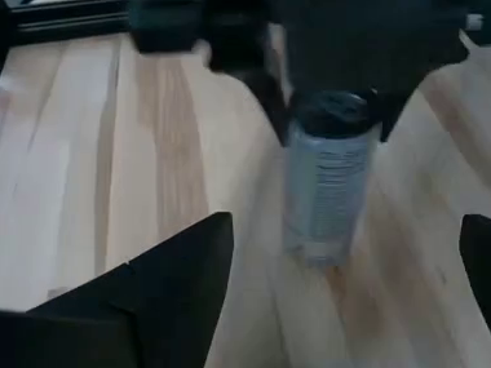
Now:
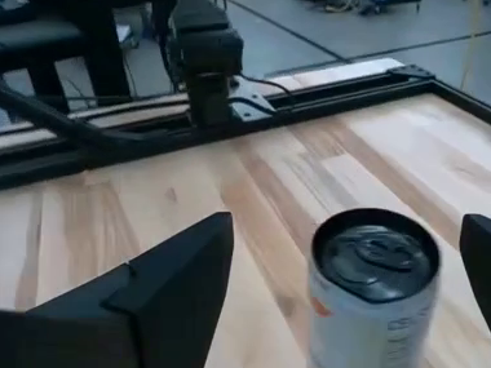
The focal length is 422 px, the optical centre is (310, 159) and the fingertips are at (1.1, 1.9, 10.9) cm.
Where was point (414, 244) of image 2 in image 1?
[362, 105]
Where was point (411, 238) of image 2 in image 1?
[364, 101]
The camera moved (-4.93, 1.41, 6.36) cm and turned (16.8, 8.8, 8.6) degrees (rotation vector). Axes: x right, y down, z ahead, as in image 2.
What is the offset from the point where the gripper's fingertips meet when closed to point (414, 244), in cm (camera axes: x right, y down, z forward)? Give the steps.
Match in image 1: (362, 105)
Lens distortion: small
Corrected for the turn = (362, 105) rotated by (-16.8, -8.8, -8.6) degrees = (297, 227)
Shift in x = 297 - 414 = -117 px
Pixels from centre = 297 - 310 = -13 px
Depth = (focal length * move right - pixels from centre * move ahead) / shift = (422 * (-4.93) - (-13) * 6.36) / (-117) = (-2080.46 - (-82.68)) / (-117) = -1997.78 / (-117) = 17.1 cm
Right of the camera = (x - centre x) * depth / focal length = (414 - 310) * 17.1 / 422 = 4.2 cm
Down from the camera = (y - centre y) * depth / focal length = (244 - 159) * 17.1 / 422 = 3.4 cm
Offset = (right, down, depth) - fingertips = (4.2, 3.4, 17.1) - (1.1, 1.9, 10.9) = (3.1, 1.5, 6.2) cm
If I closed now, would that point be between the fingertips? no
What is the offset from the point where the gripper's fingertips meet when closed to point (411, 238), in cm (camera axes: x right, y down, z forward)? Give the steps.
Match in image 1: (364, 101)
Lens distortion: small
Corrected for the turn = (364, 101) rotated by (-16.8, -8.8, -8.6) degrees = (299, 223)
Shift in x = 299 - 411 = -112 px
Pixels from centre = 299 - 310 = -11 px
Depth = (focal length * move right - pixels from centre * move ahead) / shift = (422 * (-4.93) - (-11) * 6.36) / (-112) = (-2080.46 - (-69.96)) / (-112) = -2010.5 / (-112) = 18.0 cm
Right of the camera = (x - centre x) * depth / focal length = (411 - 310) * 18.0 / 422 = 4.3 cm
Down from the camera = (y - centre y) * depth / focal length = (238 - 159) * 18.0 / 422 = 3.4 cm
Offset = (right, down, depth) - fingertips = (4.3, 3.4, 18.0) - (1.1, 1.9, 10.9) = (3.2, 1.5, 7.1) cm
If I closed now, would that point be between the fingertips? no
